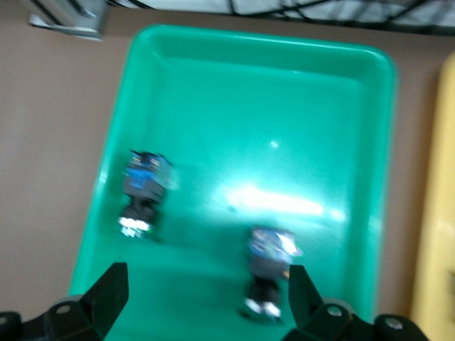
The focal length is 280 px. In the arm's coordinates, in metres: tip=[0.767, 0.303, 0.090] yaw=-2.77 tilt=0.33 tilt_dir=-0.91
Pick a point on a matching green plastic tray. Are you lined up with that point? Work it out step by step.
Matching green plastic tray: pixel (271, 126)
Spot straight below the gripper: (227, 256)
Gap right in the picture ≈ 0.046 m
Gap up in the picture ≈ 0.123 m
Picture right, in the arm's axes = (cos(yaw), sin(yaw)) = (cos(-2.77), sin(-2.77)) = (-0.932, -0.363)
Picture up, in the arm's axes = (-sin(yaw), cos(yaw)) = (0.363, -0.932)
Move = gap right * picture right + gap up * picture up = 0.046 * (-0.932, -0.363) + 0.123 * (0.363, -0.932) = (0.002, -0.131) m
Goal = tip + move = (0.767, 0.303) + (0.002, -0.131) = (0.769, 0.172) m
Distance to move = sqrt(0.002^2 + (-0.131)^2) = 0.131 m
Lined up (within 0.02 m)? 0.131 >= 0.02, so no
